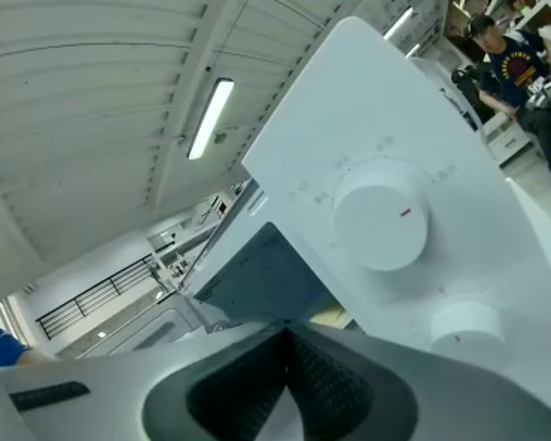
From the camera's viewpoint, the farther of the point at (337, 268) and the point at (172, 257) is the point at (172, 257).
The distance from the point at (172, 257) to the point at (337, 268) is 122.5 inches.
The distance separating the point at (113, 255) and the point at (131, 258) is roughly 14.5 inches.
